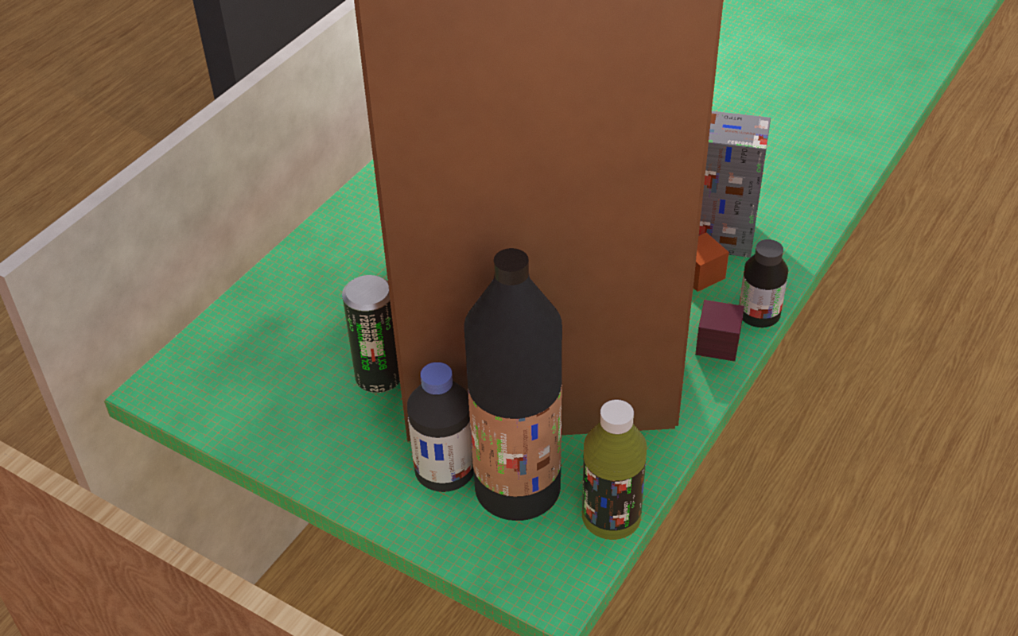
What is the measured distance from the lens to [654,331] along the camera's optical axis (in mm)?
1264

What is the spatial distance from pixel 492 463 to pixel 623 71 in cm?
40.2

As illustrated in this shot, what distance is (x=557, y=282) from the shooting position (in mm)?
1211

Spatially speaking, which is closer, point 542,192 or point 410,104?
point 410,104

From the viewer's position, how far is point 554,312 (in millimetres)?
1150

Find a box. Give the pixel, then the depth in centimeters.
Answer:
[734, 180], 148.3 centimeters

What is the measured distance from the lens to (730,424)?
223.7 cm

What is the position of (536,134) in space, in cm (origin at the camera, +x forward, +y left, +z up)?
(109.0, -2.3, 15.5)

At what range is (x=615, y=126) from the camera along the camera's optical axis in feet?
3.572

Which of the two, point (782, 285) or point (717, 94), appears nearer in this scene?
point (782, 285)

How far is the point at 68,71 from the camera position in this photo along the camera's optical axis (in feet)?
10.040

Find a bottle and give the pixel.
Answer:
(441, 430)

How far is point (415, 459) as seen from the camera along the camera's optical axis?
130.5cm

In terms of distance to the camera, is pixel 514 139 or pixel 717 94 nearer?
pixel 514 139

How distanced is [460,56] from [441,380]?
13.25 inches

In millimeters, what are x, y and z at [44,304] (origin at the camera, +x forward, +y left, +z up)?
(1402, 503, 14)

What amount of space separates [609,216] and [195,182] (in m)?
0.609

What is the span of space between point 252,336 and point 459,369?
0.315 m

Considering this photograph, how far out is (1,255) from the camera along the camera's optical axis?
259.5cm
